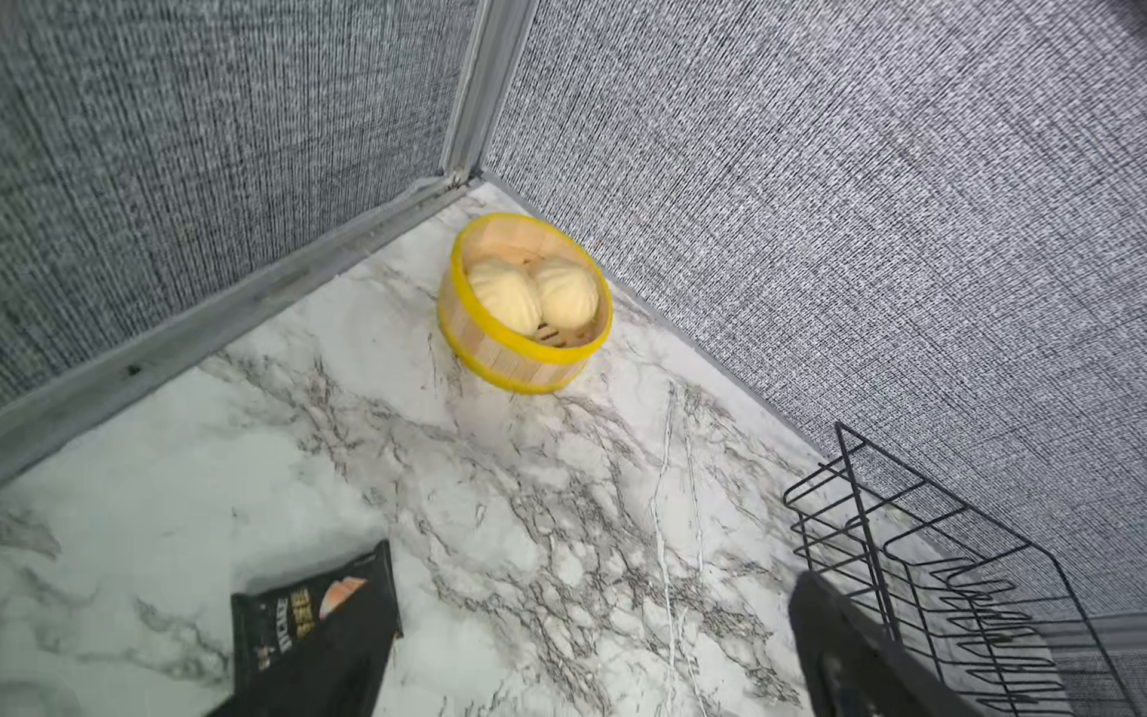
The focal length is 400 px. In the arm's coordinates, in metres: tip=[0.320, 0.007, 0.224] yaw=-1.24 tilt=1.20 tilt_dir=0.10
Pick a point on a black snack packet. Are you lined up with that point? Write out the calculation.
Black snack packet: at (276, 616)
Where the gripper would land if lowered straight down: (408, 658)
Error right in the picture ~ -0.073 m
Error up in the picture ~ 0.013 m
Picture right, in the arm's axes = (cos(yaw), sin(yaw)) = (cos(-1.24), sin(-1.24)) = (0.325, -0.946)
Picture up, in the arm's axes = (-sin(yaw), cos(yaw)) = (0.946, 0.325)
Move = error right * picture right + error up * picture up = -0.073 * (0.325, -0.946) + 0.013 * (0.946, 0.325) = (-0.011, 0.073) m
Goal = tip + move = (0.320, 0.007) + (-0.011, 0.073) = (0.309, 0.080) m
Distance to move = sqrt((-0.011)**2 + 0.073**2) = 0.074 m
Lined up (within 0.02 m)? 0.074 >= 0.02, so no
